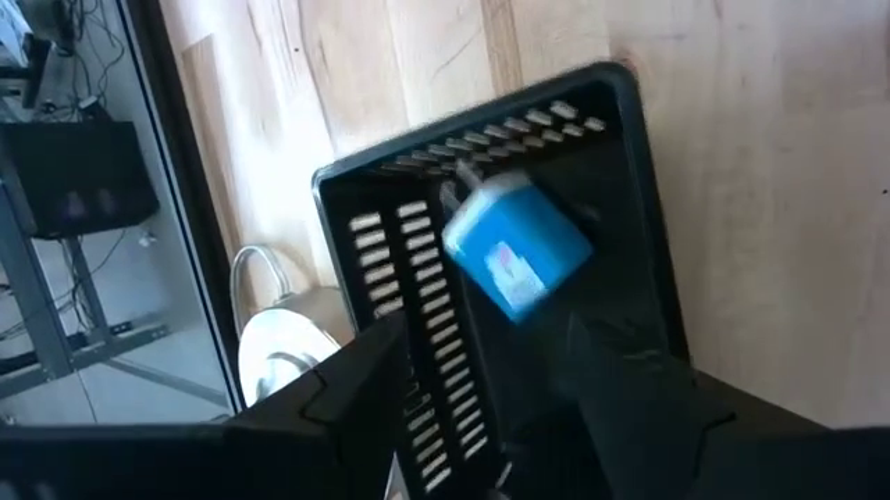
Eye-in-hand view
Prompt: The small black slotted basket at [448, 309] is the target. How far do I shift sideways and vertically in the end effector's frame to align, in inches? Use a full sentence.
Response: To line the gripper up with the small black slotted basket at [448, 309] in its own frame, it should move 0.4 in left and 1.3 in down.

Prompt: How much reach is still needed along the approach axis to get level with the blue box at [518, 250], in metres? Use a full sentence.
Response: For the fingertips to be even with the blue box at [518, 250], the arm must advance 0.039 m.

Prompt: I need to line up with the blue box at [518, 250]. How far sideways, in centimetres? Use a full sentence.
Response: Lining my fingers up with the blue box at [518, 250] takes a sideways move of 1.2 cm right.

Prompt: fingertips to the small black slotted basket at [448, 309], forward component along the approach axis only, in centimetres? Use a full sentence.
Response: The axial distance from the jaws to the small black slotted basket at [448, 309] is 7.8 cm.

